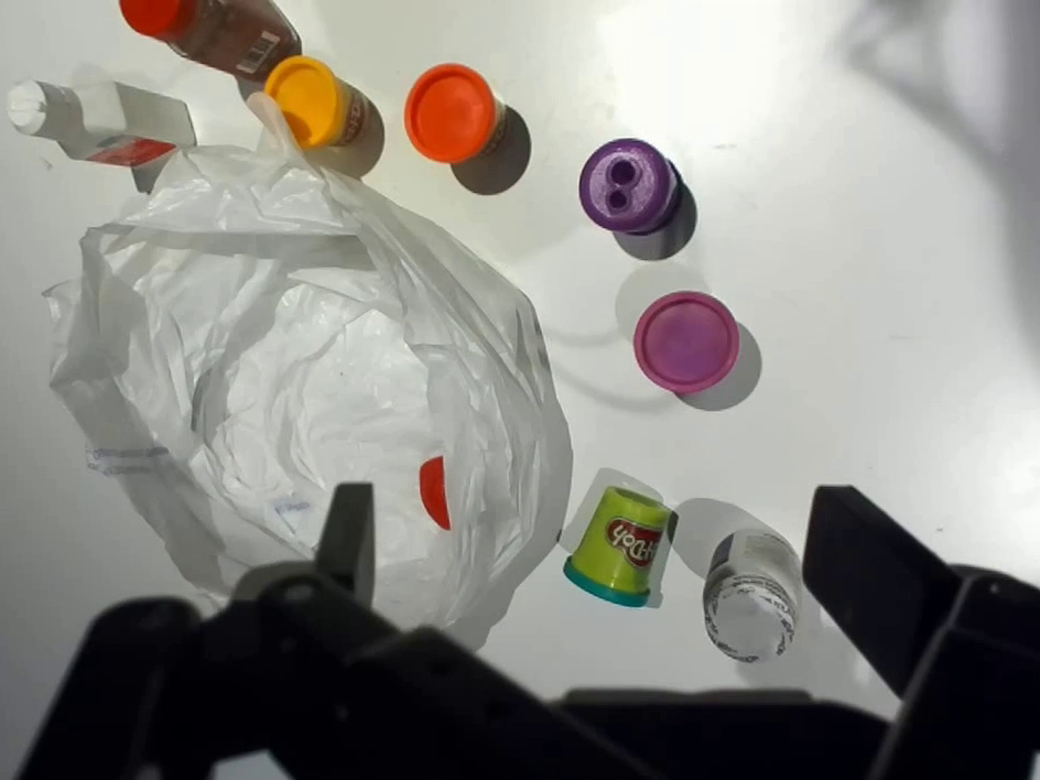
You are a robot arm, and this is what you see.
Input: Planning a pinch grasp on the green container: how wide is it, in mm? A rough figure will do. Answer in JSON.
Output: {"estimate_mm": 39}
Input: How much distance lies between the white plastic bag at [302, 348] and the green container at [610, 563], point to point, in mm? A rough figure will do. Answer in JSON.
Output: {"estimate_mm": 251}
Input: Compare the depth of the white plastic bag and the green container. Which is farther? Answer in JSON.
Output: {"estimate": "white plastic bag"}
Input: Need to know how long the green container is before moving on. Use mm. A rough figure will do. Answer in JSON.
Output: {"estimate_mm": 61}
